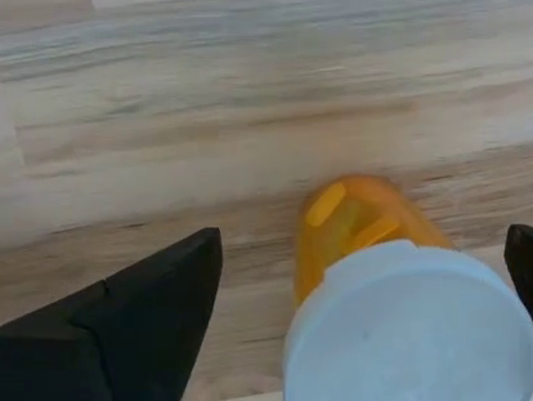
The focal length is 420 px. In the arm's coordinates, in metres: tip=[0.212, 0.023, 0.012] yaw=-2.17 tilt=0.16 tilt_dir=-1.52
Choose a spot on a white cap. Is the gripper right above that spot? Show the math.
White cap: pixel (412, 332)
Going straight down, the gripper lands at: (364, 246)
Offset right in the image ≈ -0.002 m
Offset up in the image ≈ 0.007 m (as if seen from straight overhead; perspective puts the point's pixel below the landing spot)
Image right, in the arm's axes = (cos(yaw), sin(yaw)) = (cos(-2.17), sin(-2.17)) = (-0.564, -0.826)
Image up, in the arm's axes = (-sin(yaw), cos(yaw)) = (0.826, -0.564)
Move = offset right * image right + offset up * image up = -0.002 * (-0.564, -0.826) + 0.007 * (0.826, -0.564) = (0.007, -0.002) m
Target = tip + move = (0.212, 0.023) + (0.007, -0.002) = (0.219, 0.021) m
Length of the move = sqrt(0.007^2 + (-0.002)^2) = 0.007 m
Lined up (within 0.02 m)? 0.007 < 0.02, so yes
